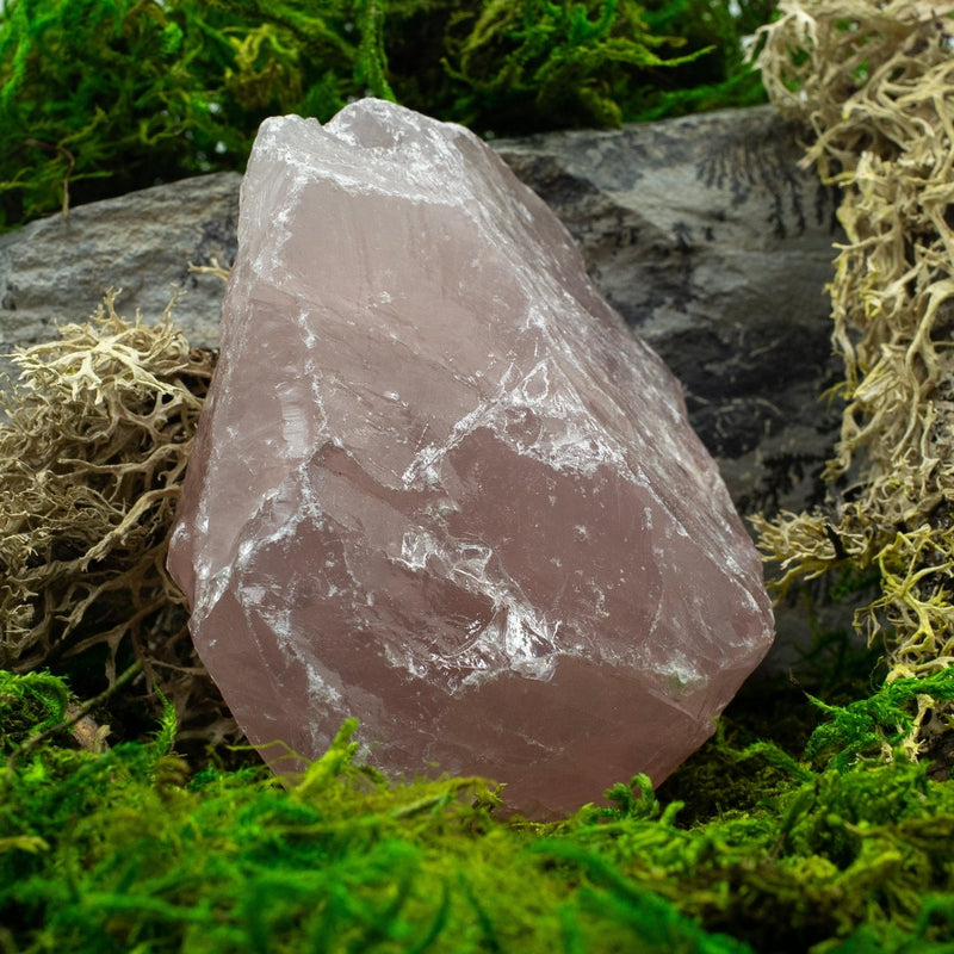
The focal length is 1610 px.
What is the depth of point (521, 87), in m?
0.245
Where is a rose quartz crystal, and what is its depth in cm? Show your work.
Pixel: (450, 482)
Opposite edges: (277, 118), (599, 798)
Size in the image = sqrt((599 - 277)^2 + (798 - 118)^2) = 752 px
Actual size: about 8.3 cm
Depth = focal length * actual size / size in the image = 1610 * 8.3 / 752 = 17.8 cm
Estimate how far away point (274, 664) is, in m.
0.175
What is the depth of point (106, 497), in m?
0.201
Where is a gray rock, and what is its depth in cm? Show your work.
Pixel: (713, 276)
Opposite edges: (635, 125), (813, 490)
Size in the image = sqrt((813 - 635)^2 + (490 - 125)^2) = 406 px
Actual size: about 6.3 cm
Depth = focal length * actual size / size in the image = 1610 * 6.3 / 406 = 25.0 cm
